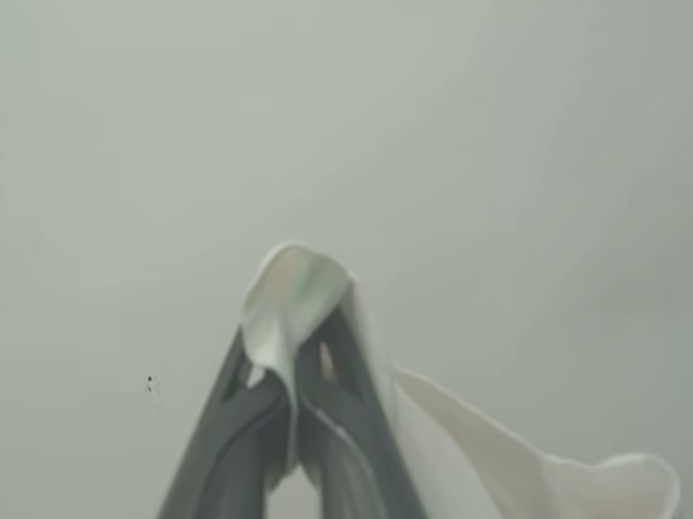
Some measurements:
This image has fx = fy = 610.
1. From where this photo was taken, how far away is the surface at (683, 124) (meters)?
about 0.894 meters
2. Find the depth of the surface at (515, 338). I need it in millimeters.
about 753 millimeters
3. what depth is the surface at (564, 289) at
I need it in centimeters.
about 79.3 centimeters
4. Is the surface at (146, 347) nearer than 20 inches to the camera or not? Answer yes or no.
no
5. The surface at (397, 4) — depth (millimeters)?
about 789 millimeters
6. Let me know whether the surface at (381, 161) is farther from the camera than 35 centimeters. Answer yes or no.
yes
